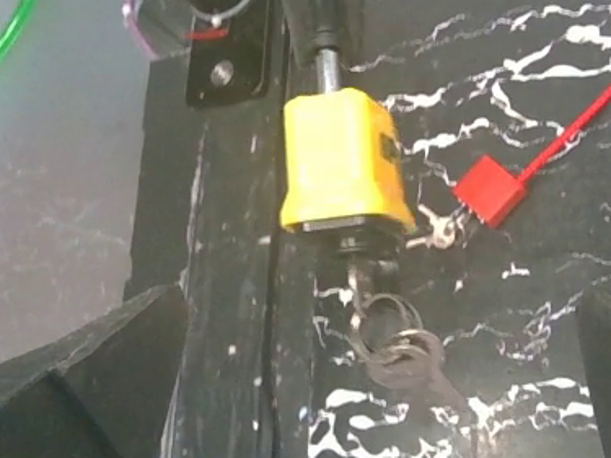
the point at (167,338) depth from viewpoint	14 cm.
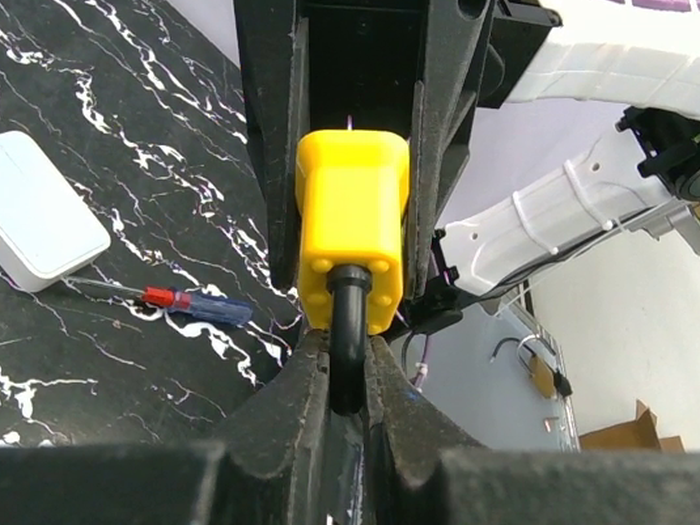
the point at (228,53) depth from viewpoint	71 cm.
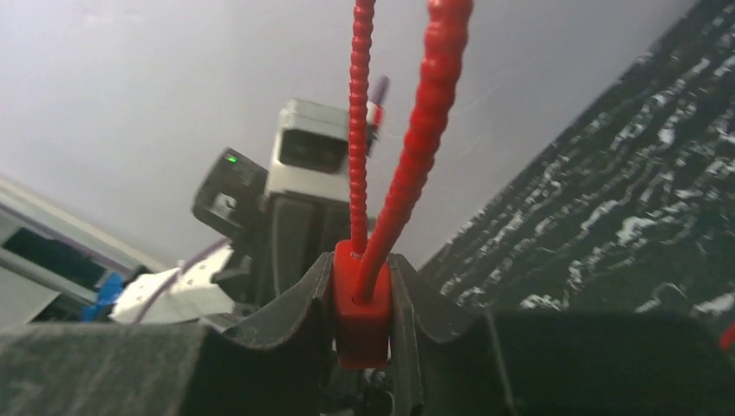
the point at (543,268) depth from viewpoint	51 cm.
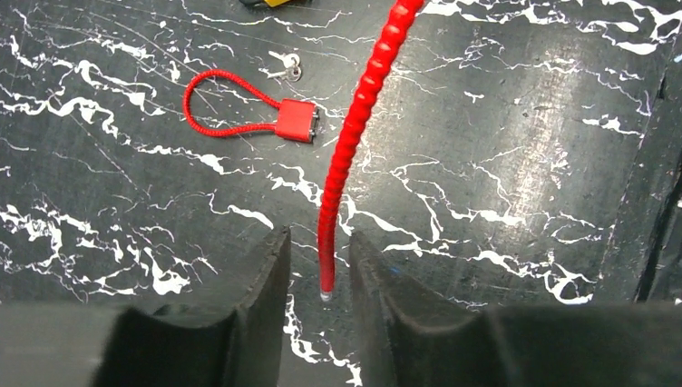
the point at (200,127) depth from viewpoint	37 cm.
